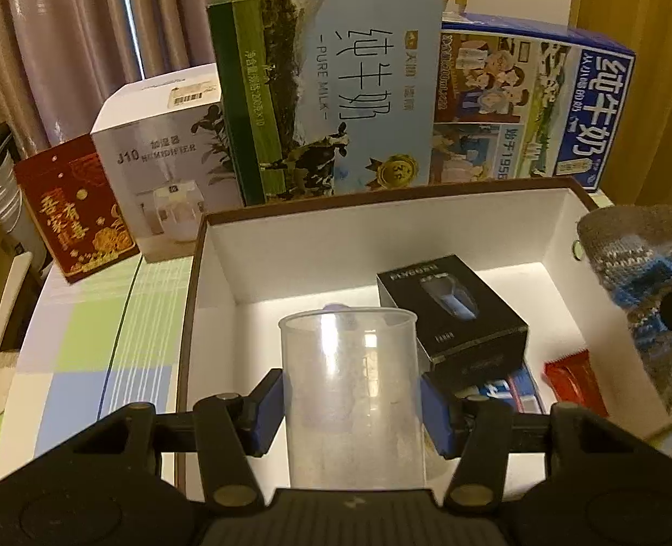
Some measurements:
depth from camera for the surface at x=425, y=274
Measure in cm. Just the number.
34.5
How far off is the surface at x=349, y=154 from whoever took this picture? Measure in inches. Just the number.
15.7
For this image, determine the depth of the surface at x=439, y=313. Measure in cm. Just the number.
29.5
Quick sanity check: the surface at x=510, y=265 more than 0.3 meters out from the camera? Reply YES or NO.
YES.
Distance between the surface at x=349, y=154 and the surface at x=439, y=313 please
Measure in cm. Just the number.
19.3
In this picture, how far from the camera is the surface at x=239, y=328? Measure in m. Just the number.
0.379
